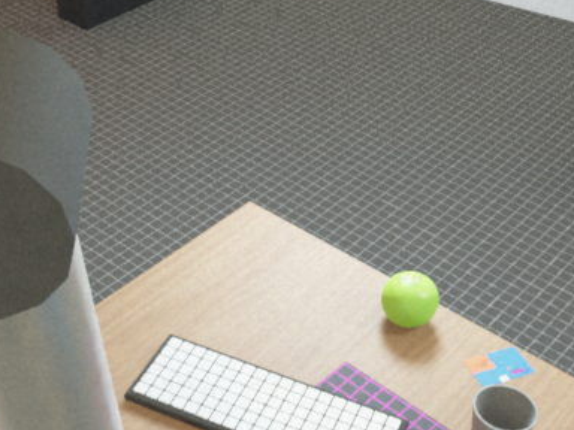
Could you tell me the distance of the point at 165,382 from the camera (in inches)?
50.45

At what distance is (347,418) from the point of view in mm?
1254

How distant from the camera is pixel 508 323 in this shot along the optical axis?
2.583 m

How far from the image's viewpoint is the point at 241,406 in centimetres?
125.8

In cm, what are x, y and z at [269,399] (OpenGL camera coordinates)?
(-2.3, -24.8, -127.5)

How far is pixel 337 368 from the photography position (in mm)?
1349

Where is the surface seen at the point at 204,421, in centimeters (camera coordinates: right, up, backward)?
(-10.8, -27.1, -123.7)

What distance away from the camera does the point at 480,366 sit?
4.494ft

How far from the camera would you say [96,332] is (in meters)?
0.573

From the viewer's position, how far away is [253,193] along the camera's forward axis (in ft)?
9.759

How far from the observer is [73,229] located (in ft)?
1.510

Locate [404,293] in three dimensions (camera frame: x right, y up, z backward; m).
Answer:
(0.167, -0.113, -1.379)
